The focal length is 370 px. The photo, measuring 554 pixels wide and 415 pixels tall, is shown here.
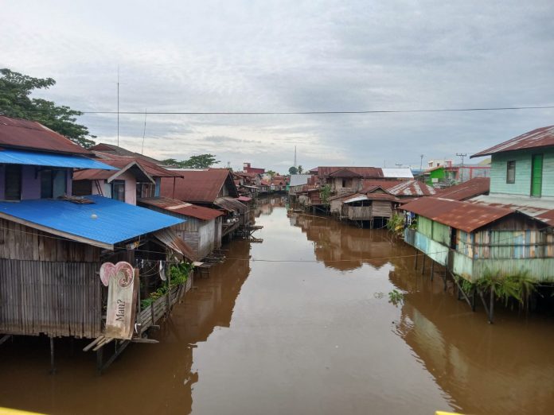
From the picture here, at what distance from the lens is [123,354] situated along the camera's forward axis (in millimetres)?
11211

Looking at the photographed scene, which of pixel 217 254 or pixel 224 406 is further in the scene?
pixel 217 254

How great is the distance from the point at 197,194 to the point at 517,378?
20614mm

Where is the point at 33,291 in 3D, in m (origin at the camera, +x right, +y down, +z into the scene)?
(-6.17, 2.13, 9.46)

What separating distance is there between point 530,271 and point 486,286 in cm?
167

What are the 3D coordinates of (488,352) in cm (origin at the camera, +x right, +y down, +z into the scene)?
(684, 470, 1207)

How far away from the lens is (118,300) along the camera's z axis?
916 cm

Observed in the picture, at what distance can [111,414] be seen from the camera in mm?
8742

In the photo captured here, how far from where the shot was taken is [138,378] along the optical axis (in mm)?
10242

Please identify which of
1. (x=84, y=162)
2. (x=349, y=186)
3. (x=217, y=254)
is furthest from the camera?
(x=349, y=186)

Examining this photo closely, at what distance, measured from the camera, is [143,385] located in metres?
9.99

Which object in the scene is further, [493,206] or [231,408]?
[493,206]

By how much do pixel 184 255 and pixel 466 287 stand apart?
35.6 feet

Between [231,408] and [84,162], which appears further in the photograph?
[84,162]

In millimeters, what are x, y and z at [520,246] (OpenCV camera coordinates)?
(8842, 1404, 13562)

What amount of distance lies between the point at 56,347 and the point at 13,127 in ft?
22.7

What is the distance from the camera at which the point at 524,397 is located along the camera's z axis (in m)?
9.67

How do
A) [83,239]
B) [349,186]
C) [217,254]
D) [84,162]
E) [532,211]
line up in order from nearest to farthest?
[83,239] → [84,162] → [532,211] → [217,254] → [349,186]

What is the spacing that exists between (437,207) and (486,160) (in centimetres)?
6769

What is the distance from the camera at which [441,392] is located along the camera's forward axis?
995 cm

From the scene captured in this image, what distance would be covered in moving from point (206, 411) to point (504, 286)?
10.9 meters

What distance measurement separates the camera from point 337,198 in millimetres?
47375

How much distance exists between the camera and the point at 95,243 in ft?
28.2
